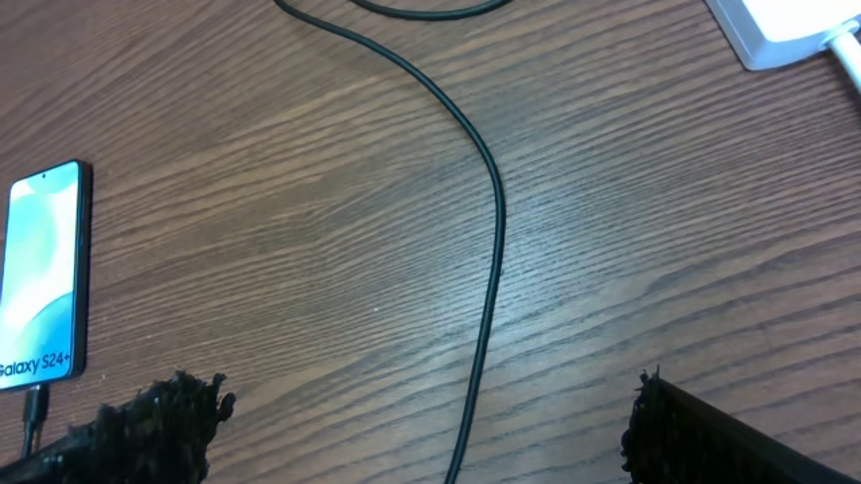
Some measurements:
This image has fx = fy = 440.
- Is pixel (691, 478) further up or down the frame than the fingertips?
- Down
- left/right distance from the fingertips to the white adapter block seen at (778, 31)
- 0.151m to the right
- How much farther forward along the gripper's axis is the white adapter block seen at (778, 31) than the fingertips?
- 0.137m
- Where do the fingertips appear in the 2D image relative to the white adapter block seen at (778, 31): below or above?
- Below
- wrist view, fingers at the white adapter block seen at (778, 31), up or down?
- Up
